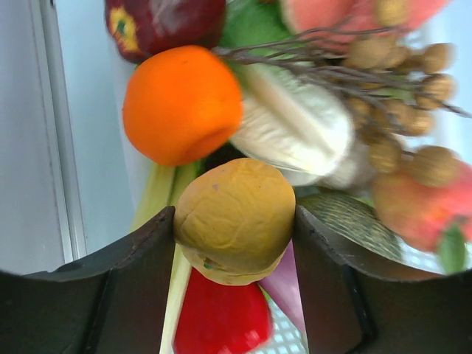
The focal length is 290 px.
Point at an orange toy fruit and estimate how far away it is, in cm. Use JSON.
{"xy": [182, 103], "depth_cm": 14.8}
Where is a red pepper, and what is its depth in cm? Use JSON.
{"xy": [222, 313], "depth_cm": 18.8}
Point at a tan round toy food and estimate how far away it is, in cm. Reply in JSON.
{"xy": [234, 217], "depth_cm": 12.3}
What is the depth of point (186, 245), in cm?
13.0
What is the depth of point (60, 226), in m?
0.327
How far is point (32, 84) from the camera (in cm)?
30.2
